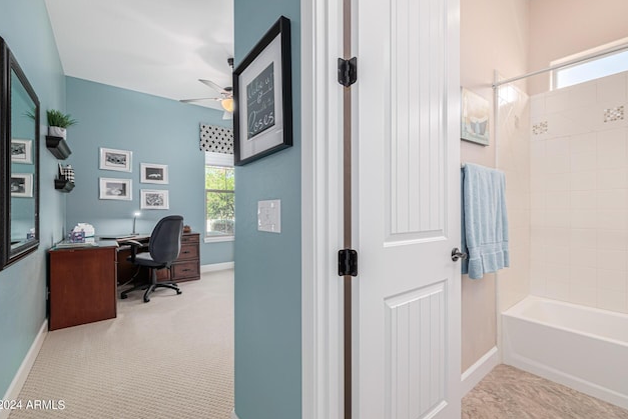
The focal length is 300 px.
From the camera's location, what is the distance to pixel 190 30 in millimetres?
2982

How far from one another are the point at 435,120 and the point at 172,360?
2.37 meters

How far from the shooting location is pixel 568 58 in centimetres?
252

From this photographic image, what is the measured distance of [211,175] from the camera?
5262 mm

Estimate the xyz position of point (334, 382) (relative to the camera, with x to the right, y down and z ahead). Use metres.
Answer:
(0.06, 0.54, 0.93)

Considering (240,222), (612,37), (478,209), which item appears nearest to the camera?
(240,222)

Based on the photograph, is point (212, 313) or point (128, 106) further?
point (128, 106)

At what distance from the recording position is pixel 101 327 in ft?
9.28

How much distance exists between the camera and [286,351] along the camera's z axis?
1.08 meters

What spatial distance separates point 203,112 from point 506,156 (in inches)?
179

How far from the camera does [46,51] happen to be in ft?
8.97

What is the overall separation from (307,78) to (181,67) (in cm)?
353

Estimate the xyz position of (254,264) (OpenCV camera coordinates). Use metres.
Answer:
(-0.26, 0.24, 1.31)

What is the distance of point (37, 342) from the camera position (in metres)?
2.34

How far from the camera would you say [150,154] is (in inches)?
181

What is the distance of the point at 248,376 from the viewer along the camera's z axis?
137cm

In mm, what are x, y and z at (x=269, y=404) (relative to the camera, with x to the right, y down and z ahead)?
(-176, 783, 1194)

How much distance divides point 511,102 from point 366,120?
1.98 meters

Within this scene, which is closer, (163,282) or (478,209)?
(478,209)

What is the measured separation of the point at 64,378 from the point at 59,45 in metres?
3.38

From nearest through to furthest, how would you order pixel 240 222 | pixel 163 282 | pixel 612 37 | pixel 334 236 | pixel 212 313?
pixel 334 236
pixel 240 222
pixel 612 37
pixel 212 313
pixel 163 282

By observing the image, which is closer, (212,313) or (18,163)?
(18,163)

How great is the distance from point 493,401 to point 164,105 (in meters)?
5.33
